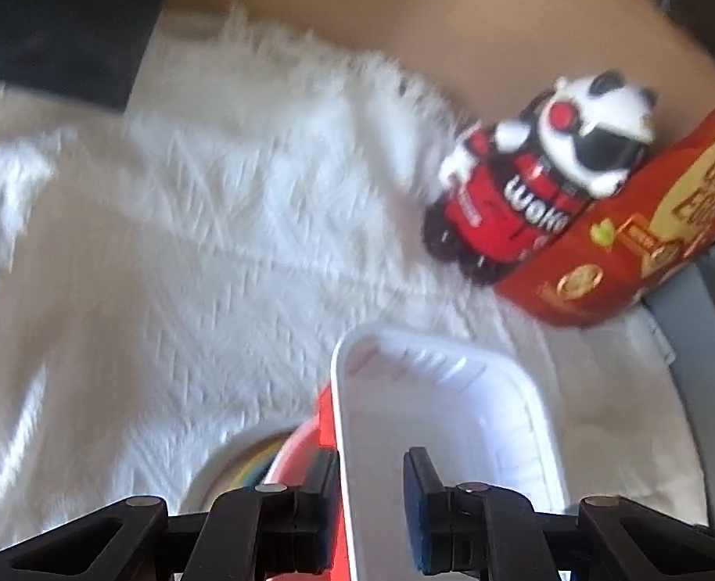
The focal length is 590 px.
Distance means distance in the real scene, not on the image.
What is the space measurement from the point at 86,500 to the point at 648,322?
24.87 inches

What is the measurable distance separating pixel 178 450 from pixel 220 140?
22.3 centimetres

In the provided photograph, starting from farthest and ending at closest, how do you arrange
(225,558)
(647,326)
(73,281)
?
1. (647,326)
2. (73,281)
3. (225,558)

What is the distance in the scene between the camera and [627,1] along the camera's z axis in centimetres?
42.8

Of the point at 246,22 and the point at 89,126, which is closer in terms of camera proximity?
the point at 89,126

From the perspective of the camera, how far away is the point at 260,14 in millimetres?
420

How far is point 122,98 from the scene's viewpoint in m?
0.320

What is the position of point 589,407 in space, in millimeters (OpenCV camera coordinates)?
(236, 118, 556)

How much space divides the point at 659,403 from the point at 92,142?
0.617 meters

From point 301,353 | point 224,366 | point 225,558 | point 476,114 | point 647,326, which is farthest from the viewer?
point 647,326

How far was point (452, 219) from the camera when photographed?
1.730 ft

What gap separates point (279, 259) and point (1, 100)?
232 millimetres

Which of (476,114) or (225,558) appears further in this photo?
(476,114)

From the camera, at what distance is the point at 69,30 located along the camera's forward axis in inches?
10.92

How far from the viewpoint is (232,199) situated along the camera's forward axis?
0.417 m

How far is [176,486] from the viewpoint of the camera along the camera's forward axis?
1.034 ft

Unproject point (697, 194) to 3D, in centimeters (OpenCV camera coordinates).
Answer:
(27.9, -8.3, 42.2)

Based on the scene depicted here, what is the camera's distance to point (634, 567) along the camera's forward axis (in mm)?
67

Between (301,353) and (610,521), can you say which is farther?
(301,353)

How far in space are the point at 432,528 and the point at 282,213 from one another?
1.193 feet

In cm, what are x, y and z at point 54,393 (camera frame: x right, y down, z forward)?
(-16.6, 5.4, 28.6)

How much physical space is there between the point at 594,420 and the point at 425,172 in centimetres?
29.8

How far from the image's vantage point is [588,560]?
81 mm
